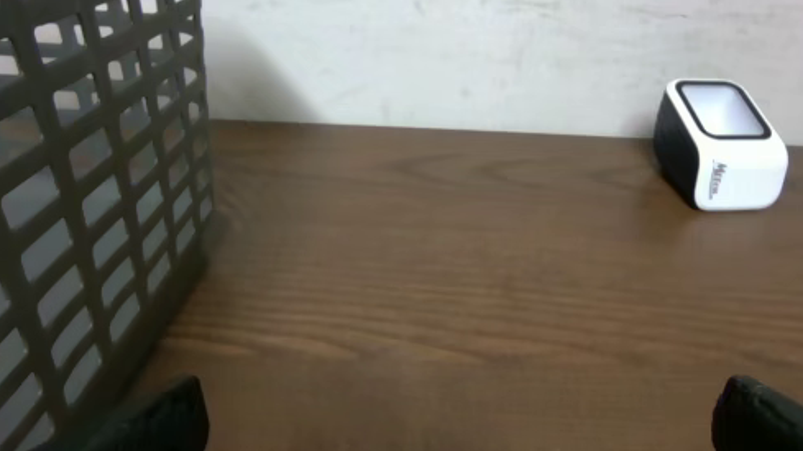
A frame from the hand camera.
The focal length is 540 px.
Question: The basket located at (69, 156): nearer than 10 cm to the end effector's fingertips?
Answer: No

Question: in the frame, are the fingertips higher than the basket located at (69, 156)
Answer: No

